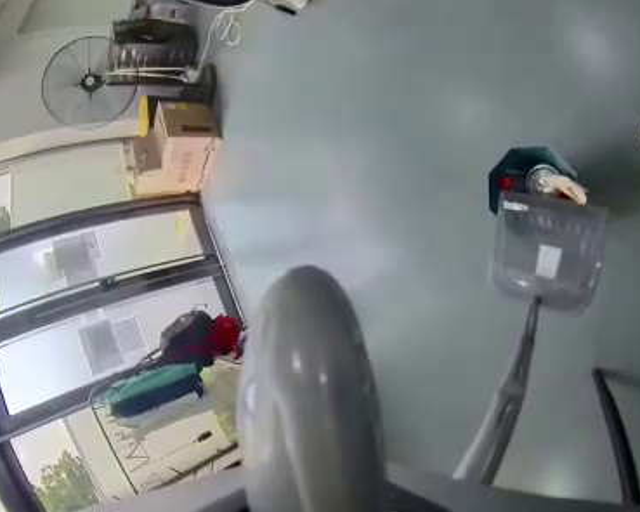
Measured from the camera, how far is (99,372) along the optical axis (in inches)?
62.34

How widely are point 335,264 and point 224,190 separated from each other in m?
1.395

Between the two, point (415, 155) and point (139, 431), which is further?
point (139, 431)

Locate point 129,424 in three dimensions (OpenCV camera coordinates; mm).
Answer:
(-1269, 1033, 1218)

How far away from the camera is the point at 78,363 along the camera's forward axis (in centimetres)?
151.4

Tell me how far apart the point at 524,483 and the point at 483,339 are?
0.774 meters

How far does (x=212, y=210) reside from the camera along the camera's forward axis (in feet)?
8.439

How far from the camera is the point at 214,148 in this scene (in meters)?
2.265

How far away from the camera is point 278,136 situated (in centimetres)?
167.8

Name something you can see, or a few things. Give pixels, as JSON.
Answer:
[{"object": "dustpan handle", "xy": [522, 356]}]

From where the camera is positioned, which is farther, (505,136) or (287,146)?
(287,146)

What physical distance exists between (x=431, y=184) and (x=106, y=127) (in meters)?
3.061

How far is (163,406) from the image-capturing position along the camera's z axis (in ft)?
4.385

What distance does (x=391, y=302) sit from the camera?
49.54 inches

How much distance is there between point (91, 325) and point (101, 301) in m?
0.229

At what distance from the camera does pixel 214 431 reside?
1.642 metres

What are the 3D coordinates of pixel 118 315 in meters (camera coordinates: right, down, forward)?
(-1.742, 0.421, 1.871)

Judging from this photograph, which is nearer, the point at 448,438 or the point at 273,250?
the point at 448,438
